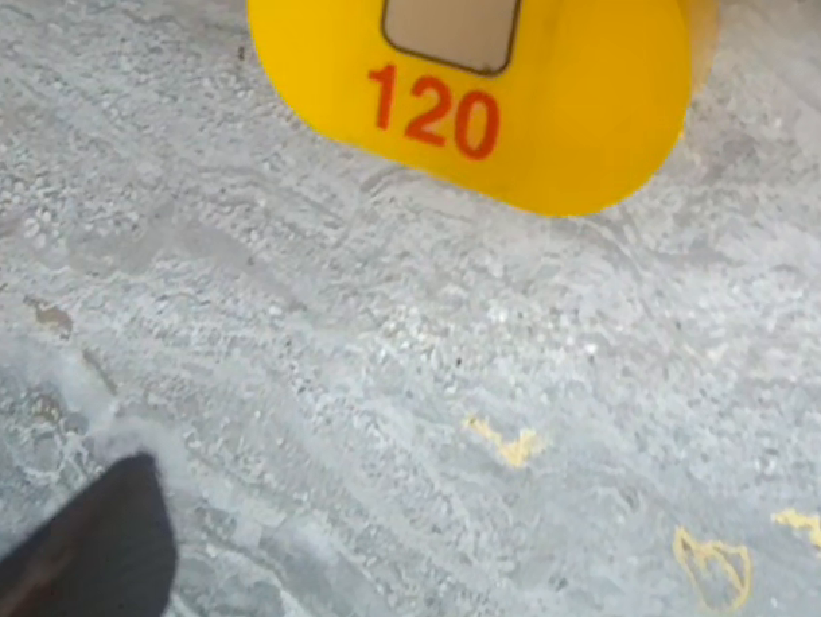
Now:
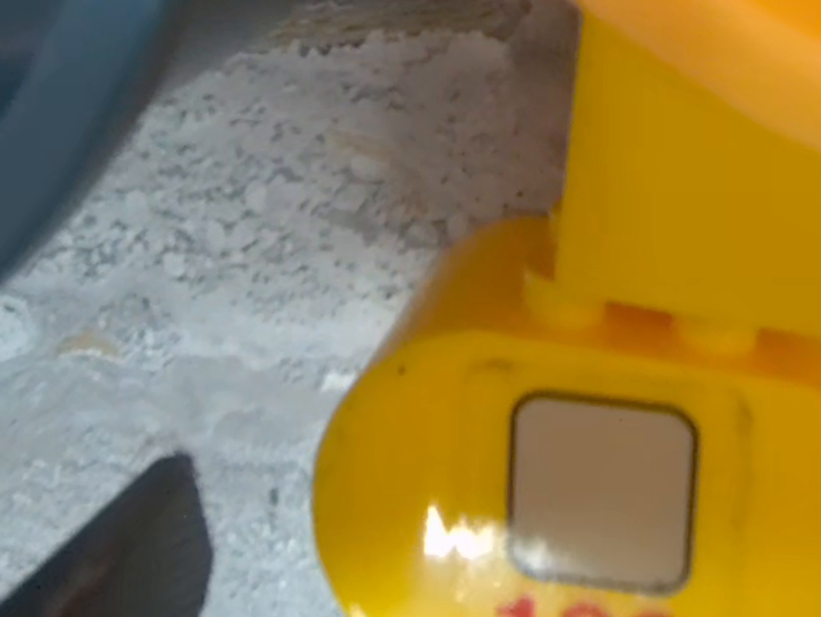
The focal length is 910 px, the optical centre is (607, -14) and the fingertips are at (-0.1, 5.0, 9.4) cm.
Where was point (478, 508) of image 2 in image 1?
out of view
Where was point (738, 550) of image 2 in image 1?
[547, 50]
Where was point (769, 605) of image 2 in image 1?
[565, 97]
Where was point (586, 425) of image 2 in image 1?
out of view
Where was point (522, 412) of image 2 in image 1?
out of view
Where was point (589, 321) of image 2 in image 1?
out of view
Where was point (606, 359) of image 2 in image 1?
out of view
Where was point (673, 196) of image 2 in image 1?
out of view
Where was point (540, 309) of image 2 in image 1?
out of view
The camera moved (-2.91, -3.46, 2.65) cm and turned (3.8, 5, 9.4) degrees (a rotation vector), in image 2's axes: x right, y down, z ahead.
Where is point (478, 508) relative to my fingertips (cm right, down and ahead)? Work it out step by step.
Same point in image 1: out of view, so can't triangulate
Depth ≈ 9.8 cm
Right of the camera ≈ -1.4 cm
Down from the camera ≈ 5.3 cm
From the fingertips = (right, down, depth) - fingertips = (-1.4, 5.3, 9.8) - (-0.1, 5.0, 9.4) = (-1.3, 0.3, 0.4) cm
If I closed now, would that point be between the fingertips? yes
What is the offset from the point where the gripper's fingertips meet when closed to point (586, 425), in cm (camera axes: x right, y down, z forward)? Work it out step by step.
Same point in image 1: out of view, so can't triangulate
Depth ≈ 9.6 cm
Right of the camera ≈ -0.2 cm
Down from the camera ≈ 4.3 cm
From the fingertips = (right, down, depth) - fingertips = (-0.2, 4.3, 9.6) - (-0.1, 5.0, 9.4) = (-0.1, -0.7, 0.2) cm
If I closed now, would that point be between the fingertips? yes
